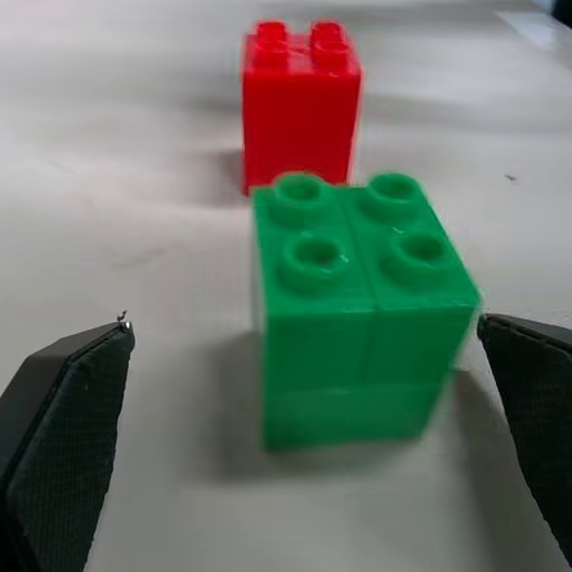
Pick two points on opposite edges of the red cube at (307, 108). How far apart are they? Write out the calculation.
Physical size ≈ 3.2 cm
Edges: (242, 108), (358, 108)
Apparent size = 358 - 242 = 116 px
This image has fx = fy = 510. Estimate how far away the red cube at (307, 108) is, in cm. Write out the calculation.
Depth = focal length × physical size / apparent size = 510 × 3.2 / 116 = 14.1 cm
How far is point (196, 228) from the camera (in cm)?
14.4
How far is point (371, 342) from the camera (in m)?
0.08
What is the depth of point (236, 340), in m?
0.11
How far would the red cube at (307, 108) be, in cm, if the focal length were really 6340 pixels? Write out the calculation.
Depth = focal length × physical size / apparent size = 6340 × 3.2 / 116 = 174.9 cm
